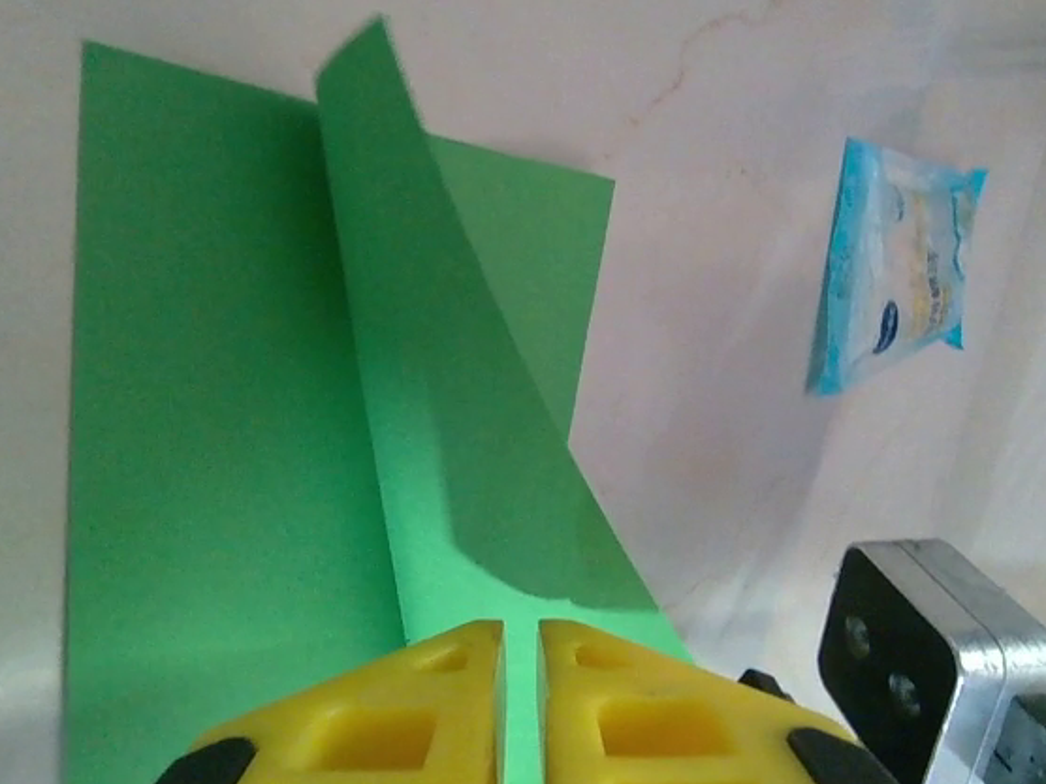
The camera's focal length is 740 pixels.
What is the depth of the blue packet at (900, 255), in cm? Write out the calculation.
True size ≈ 8.6 cm
Edges: (885, 365), (914, 160)
Size in the image = sqrt((914 - 885)^2 + (365 - 160)^2) = 207 px
Depth = focal length * true size / size in the image = 740 * 8.6 / 207 = 30.7 cm
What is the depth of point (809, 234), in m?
0.248
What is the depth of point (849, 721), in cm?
17.4
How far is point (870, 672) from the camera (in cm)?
16.6
